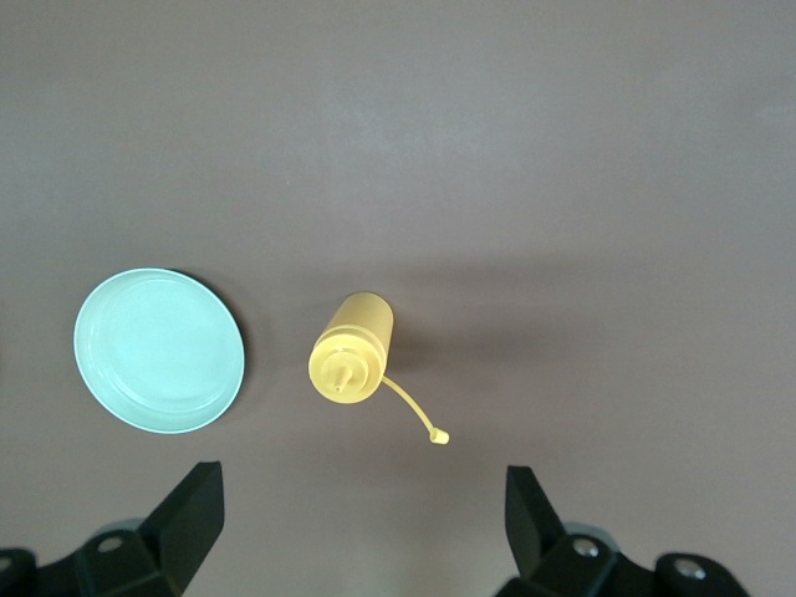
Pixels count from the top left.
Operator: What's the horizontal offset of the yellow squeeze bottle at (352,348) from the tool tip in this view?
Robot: 26 mm left, roughly.
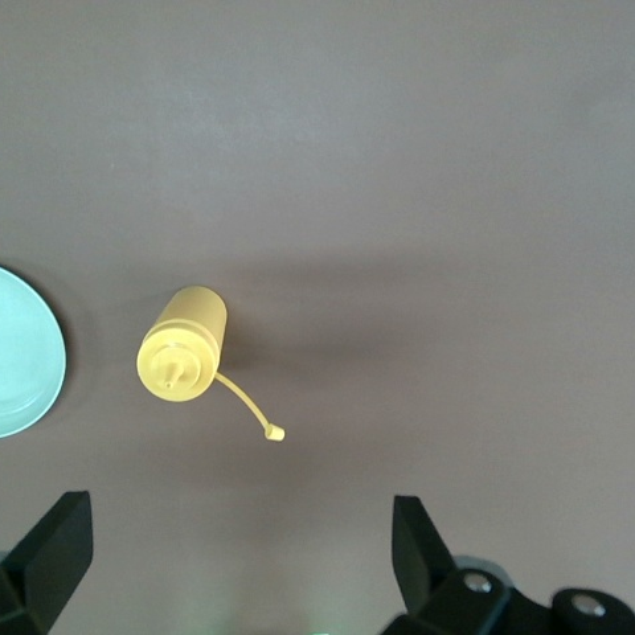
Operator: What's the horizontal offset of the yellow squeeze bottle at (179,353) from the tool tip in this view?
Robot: 65 mm left, roughly.
